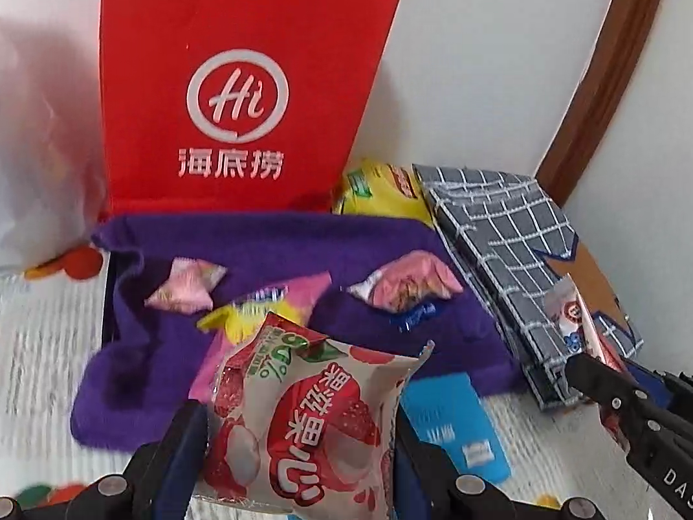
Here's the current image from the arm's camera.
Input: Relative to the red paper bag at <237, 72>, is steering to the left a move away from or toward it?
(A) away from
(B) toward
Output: (B)
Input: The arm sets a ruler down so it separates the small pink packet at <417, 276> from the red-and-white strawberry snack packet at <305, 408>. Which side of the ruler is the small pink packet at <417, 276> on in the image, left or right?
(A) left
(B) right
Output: (B)
